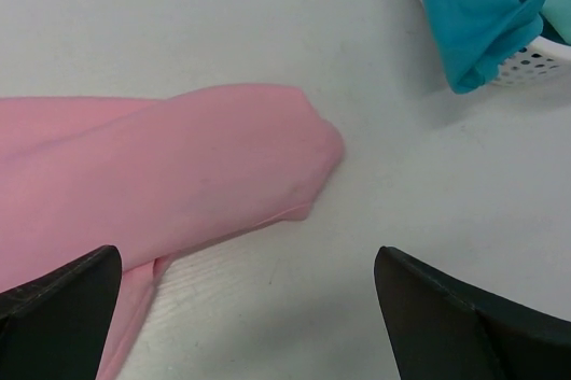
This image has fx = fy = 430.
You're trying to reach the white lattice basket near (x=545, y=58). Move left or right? From what I can see, right.
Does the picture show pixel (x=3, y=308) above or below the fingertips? Pixel (x=3, y=308) appears below the fingertips in the picture.
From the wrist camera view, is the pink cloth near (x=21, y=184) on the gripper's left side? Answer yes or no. yes
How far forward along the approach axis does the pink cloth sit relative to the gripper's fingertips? 14.1 cm ahead.
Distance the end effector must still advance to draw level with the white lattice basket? The white lattice basket: 20.2 cm.
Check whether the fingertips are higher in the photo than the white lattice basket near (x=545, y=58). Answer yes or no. No.
